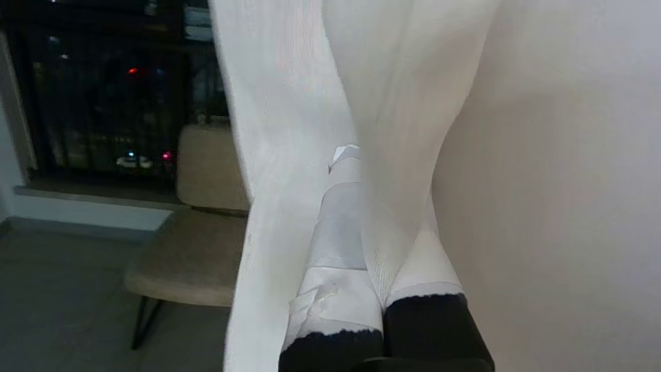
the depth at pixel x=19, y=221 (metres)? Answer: 2.162 metres
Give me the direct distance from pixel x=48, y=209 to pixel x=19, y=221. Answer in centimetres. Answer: 20.4 centimetres
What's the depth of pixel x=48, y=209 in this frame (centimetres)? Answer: 212.3 centimetres
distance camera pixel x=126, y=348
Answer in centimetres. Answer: 163.3 centimetres
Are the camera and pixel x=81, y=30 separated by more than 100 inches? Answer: Nope
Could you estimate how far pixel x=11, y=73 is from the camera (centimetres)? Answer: 181.2 centimetres
